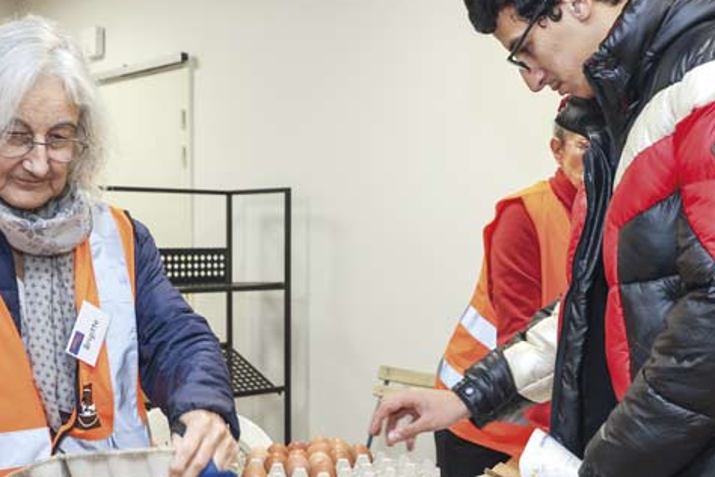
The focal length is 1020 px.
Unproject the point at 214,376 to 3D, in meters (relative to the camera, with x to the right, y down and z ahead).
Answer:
(-0.23, 0.23, 1.66)

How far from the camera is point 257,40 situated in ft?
15.6

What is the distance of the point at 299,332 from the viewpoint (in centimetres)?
457

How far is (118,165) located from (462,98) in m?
2.54

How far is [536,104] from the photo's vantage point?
11.5 feet

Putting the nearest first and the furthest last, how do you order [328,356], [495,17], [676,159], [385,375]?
[676,159] → [495,17] → [385,375] → [328,356]

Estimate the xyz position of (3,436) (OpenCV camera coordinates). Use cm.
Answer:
(-52, 29, 150)

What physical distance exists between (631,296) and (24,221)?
906mm

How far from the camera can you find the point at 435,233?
12.8ft

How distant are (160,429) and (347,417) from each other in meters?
1.74

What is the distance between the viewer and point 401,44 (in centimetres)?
404

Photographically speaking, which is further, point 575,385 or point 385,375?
point 385,375

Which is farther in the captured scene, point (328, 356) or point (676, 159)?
point (328, 356)

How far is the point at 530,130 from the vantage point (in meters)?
3.52

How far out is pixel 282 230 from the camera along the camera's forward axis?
4.65m

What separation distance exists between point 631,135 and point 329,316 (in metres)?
3.09

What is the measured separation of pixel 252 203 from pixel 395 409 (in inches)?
122

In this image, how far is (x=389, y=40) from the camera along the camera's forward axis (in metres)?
4.09

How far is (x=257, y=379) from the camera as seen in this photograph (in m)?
4.52

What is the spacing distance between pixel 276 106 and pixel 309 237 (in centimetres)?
63

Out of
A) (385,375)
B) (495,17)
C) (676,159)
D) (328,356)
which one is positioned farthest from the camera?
(328,356)

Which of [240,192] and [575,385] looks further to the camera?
[240,192]

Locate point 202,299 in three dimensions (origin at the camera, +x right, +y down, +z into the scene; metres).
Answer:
(-0.78, 0.31, 5.19)
